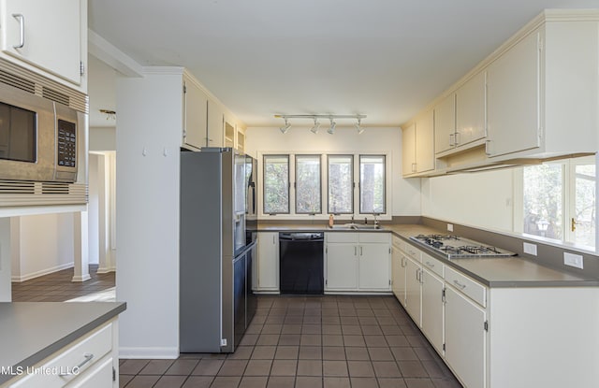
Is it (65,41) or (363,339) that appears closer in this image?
(65,41)

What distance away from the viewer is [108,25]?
82.3 inches

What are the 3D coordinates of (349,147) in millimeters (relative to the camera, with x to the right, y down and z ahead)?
(794, -742, 5121)

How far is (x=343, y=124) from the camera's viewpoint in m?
4.91

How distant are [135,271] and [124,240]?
284 millimetres

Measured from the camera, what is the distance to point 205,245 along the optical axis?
282 cm

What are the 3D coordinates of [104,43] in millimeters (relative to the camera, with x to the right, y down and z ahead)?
(-1387, -1071, 2295)

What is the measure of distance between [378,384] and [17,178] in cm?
253

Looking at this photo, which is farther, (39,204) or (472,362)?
(472,362)

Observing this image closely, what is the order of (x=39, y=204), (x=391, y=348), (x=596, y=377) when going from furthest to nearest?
(x=391, y=348) → (x=596, y=377) → (x=39, y=204)

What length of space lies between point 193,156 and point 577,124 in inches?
107

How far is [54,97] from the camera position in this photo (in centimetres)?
133

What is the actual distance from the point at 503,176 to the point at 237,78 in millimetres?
4014

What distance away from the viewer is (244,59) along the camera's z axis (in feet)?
8.48

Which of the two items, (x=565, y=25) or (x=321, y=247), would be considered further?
(x=321, y=247)

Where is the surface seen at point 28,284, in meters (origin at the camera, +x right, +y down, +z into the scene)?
(-4.26, 1.43, 5.07)

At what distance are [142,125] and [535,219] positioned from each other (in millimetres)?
5334

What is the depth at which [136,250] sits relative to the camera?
2814mm

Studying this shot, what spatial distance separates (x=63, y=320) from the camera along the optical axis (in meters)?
1.31

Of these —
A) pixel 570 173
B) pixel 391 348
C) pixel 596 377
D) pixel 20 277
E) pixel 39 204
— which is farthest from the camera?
pixel 20 277

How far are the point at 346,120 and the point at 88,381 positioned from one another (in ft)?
13.4

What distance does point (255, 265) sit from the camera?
4.38 meters

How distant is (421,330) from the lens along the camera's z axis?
312 centimetres
